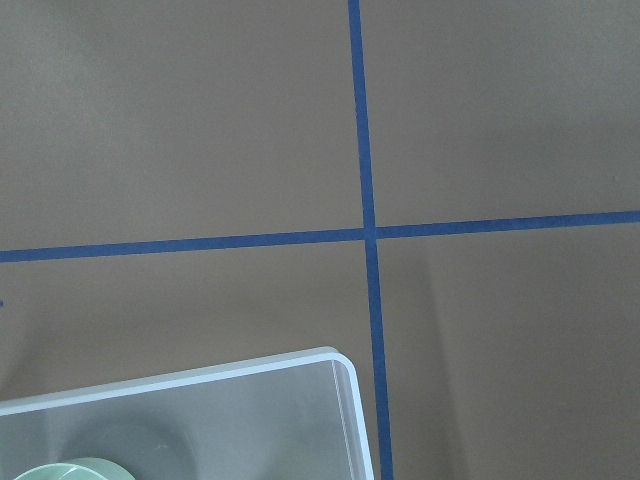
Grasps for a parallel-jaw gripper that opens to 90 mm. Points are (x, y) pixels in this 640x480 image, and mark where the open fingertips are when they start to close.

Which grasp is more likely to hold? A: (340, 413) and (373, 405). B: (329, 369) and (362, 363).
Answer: A

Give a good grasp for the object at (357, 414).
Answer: [[335, 402], [373, 396]]

